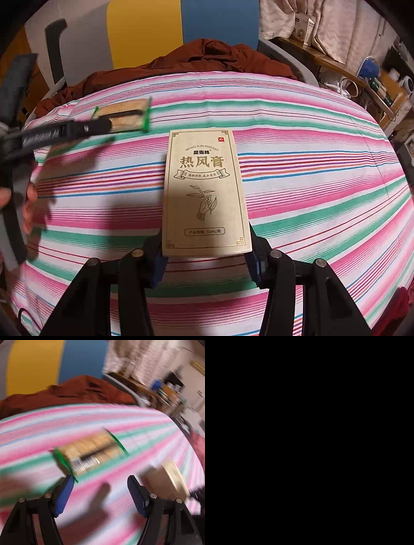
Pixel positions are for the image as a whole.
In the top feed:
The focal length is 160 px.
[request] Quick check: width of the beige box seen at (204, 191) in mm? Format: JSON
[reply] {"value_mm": 50}
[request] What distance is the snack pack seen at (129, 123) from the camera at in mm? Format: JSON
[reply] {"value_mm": 180}
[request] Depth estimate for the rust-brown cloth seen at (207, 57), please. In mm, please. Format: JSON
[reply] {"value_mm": 360}
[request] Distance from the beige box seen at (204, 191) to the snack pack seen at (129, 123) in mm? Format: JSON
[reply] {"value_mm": 154}
